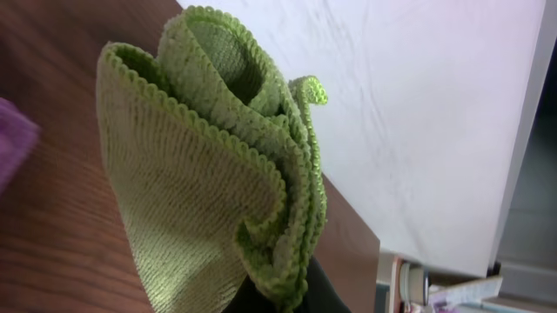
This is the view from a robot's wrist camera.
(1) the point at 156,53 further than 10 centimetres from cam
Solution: Yep
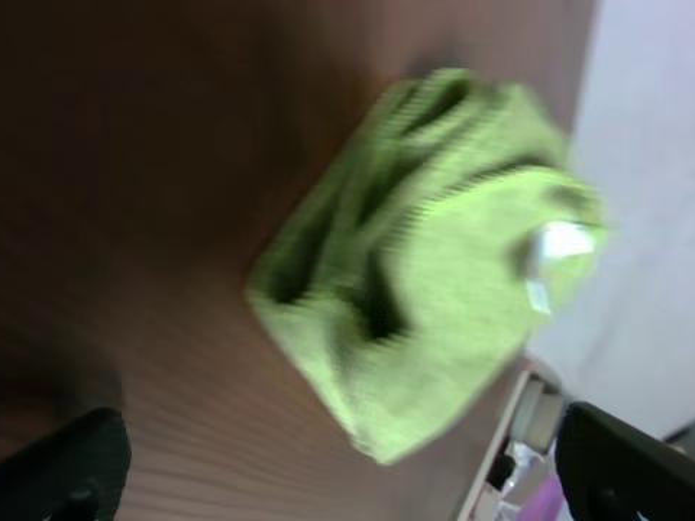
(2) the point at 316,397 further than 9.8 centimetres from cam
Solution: Yep
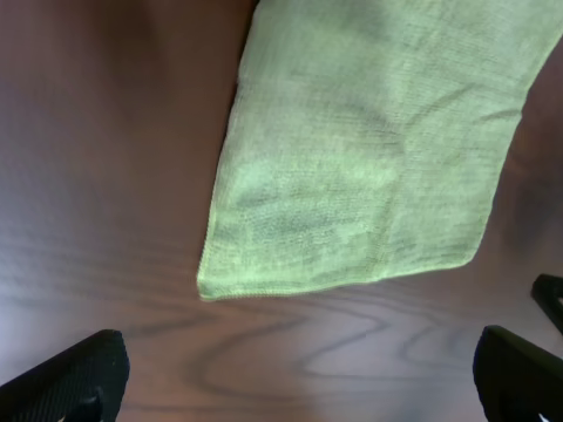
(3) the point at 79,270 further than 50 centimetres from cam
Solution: Nope
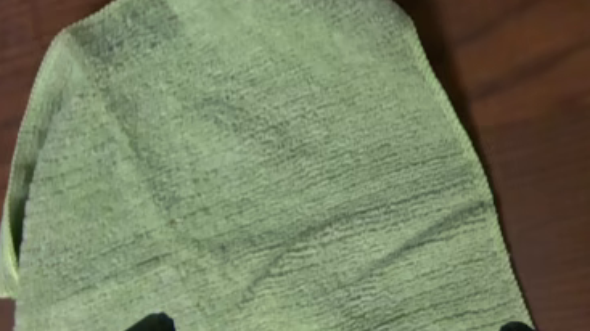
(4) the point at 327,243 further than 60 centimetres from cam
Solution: Nope
